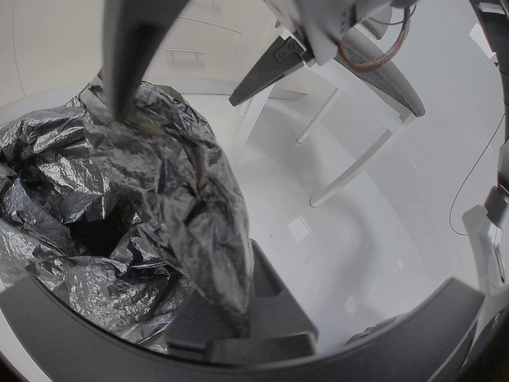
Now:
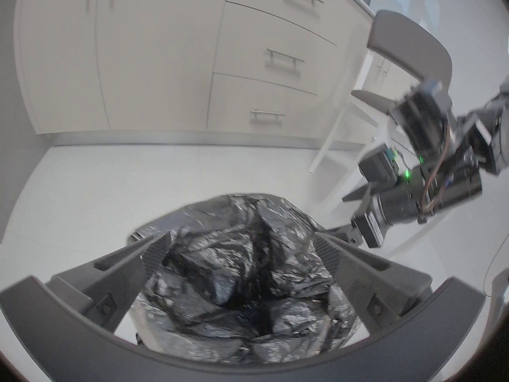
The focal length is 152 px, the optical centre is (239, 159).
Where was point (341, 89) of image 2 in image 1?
[270, 28]
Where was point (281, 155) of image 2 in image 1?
[209, 100]
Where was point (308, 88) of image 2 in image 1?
[230, 25]
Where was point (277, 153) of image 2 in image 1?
[205, 99]
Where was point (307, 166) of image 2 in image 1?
[237, 110]
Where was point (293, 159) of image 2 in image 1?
[222, 104]
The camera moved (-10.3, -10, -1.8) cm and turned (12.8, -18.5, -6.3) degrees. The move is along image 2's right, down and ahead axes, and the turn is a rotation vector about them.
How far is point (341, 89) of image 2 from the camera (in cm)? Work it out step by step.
In image 1: (270, 28)
Lens distortion: too large to triangulate
Estimated depth ≈ 60.2 cm
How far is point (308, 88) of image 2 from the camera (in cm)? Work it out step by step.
In image 1: (230, 25)
Lens distortion: too large to triangulate
Estimated depth ≈ 57.1 cm
